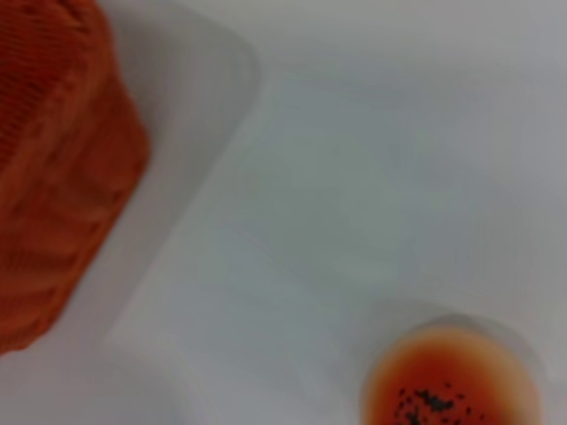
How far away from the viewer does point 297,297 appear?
255 millimetres

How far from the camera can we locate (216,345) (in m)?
0.263

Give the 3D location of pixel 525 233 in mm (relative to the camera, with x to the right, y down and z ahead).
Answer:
(102, 8, 234)

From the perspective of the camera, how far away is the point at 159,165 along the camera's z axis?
0.283 m

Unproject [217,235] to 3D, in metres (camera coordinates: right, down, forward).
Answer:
(-0.037, 0.012, 0.277)

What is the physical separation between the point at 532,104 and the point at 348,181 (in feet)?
0.294

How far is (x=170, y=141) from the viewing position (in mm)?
300

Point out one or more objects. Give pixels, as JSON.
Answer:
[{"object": "basket", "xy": [62, 169]}, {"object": "pastry", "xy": [452, 383]}]

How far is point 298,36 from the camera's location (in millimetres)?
290

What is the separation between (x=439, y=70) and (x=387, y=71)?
25 mm

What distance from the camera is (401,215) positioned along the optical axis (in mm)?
250

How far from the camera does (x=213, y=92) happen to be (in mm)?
300

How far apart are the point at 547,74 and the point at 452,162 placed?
2.28 inches

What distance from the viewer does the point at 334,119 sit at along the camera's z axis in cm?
27.1

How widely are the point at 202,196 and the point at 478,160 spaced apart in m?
0.139

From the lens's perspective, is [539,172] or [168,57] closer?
[539,172]
